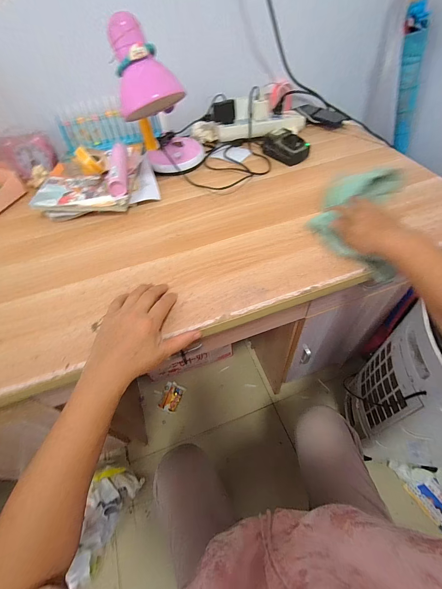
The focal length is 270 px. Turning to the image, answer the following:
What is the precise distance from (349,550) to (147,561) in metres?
0.844

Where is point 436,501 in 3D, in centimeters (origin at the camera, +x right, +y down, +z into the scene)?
(61.9, 59.5, 77.0)

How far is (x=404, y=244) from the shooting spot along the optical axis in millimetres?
350

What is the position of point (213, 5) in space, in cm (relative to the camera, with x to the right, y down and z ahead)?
(-1.5, -62.6, 58.0)

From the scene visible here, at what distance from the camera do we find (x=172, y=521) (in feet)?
1.528

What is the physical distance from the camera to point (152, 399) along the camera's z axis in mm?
1047

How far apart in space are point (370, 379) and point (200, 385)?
1.889 ft

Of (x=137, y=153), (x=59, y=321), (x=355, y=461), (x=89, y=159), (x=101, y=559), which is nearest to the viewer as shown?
(x=59, y=321)

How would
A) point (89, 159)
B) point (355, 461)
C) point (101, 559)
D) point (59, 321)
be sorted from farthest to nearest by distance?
point (101, 559) > point (89, 159) > point (355, 461) > point (59, 321)

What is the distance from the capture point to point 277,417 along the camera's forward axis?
95.8 centimetres

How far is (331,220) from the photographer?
1.512ft

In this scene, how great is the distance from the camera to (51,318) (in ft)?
1.322

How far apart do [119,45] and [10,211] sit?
399 mm

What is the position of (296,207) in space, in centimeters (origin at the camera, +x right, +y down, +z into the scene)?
(14.7, -16.9, 51.9)

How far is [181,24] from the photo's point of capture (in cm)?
58.7

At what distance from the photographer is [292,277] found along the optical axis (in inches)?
16.43

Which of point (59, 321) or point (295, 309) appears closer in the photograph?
point (59, 321)

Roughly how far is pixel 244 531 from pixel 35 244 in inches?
22.13

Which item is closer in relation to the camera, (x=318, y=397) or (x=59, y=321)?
(x=59, y=321)

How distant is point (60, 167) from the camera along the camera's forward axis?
61.9 centimetres

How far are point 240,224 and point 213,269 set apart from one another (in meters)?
0.131

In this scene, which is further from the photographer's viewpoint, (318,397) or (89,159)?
(318,397)

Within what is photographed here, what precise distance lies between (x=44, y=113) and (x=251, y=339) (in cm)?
94.8
